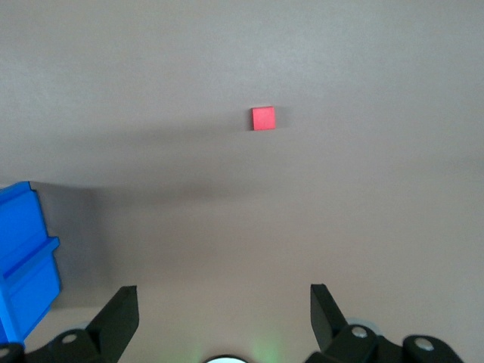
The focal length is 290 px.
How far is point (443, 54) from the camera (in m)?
0.48
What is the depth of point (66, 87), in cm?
48.8
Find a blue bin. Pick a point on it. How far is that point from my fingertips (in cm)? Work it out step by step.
Where the fingertips would meet: at (224, 289), depth: about 16.4 cm
Blue bin: at (29, 276), depth: about 49.9 cm
Forward = object depth - fingertip depth = 49.9 - 16.4 = 33.5 cm
Right of the fingertips: about -35.9 cm
Down from the fingertips: about 10.1 cm
Distance = sqrt(forward^2 + right^2 + down^2) = sqrt(33.5^2 + (-35.9)^2 + 10.1^2) = 50.1 cm
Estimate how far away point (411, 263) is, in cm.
60.6
